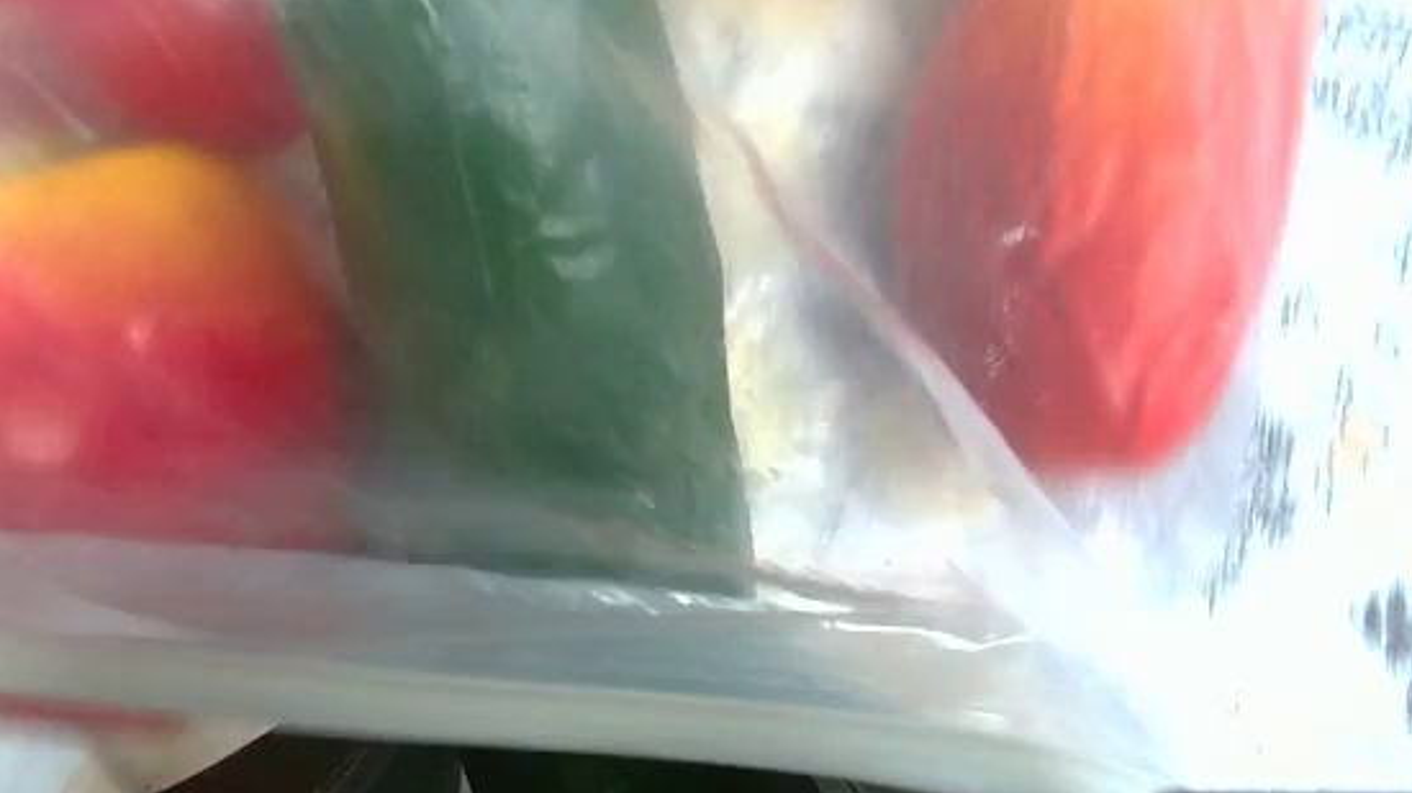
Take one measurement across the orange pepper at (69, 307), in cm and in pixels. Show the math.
Physical size: about 5.7 cm
Endpoints: (69, 162), (69, 529)
Apparent size = 529 - 162 = 367 px
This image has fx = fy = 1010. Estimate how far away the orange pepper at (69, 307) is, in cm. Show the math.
Distance from the camera = focal length * physical size / apparent size = 1010 * 5.7 / 367 = 15.7 cm
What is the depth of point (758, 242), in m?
0.181
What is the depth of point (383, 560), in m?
0.167
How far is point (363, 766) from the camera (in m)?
0.086
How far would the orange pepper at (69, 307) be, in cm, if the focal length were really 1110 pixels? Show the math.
Distance from the camera = focal length * physical size / apparent size = 1110 * 5.7 / 367 = 17.2 cm
